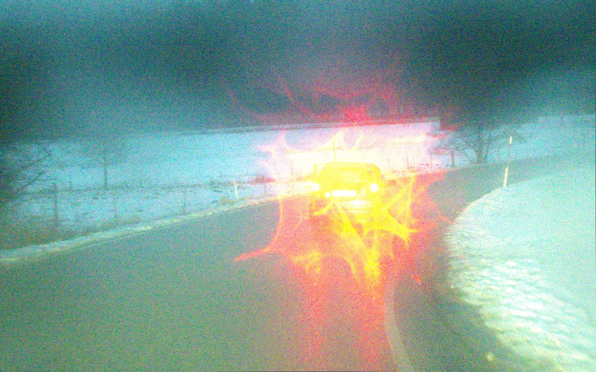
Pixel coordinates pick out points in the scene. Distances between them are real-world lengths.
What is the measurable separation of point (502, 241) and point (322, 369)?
45.1 feet

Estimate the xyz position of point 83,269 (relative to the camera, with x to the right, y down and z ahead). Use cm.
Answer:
(-294, 121, 1470)

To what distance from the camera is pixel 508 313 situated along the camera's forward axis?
36.3 feet

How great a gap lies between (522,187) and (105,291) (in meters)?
35.3

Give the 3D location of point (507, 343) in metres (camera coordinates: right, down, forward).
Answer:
(1.92, 1.45, 9.62)

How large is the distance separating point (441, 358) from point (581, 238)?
12422 mm

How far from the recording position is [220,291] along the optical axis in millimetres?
12840

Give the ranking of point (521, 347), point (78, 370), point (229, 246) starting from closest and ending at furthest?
point (78, 370), point (521, 347), point (229, 246)

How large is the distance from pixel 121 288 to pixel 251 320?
2.91 m

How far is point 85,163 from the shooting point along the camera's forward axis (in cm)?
2531

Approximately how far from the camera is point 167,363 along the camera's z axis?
8251 millimetres

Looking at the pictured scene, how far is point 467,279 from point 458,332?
14.0 ft

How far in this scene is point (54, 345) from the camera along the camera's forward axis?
900 cm

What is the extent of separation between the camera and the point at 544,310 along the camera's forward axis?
11585 mm

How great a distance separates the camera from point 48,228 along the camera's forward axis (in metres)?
22.6

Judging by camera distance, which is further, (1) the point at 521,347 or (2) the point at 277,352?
(1) the point at 521,347

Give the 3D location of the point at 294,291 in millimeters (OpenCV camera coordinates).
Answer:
(-16, 1320, 12888)

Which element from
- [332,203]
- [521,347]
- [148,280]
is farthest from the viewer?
[332,203]

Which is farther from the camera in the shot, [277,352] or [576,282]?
[576,282]

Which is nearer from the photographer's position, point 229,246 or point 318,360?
point 318,360

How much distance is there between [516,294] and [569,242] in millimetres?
7082

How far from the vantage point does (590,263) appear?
52.4 feet

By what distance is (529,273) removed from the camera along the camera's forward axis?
1506 cm
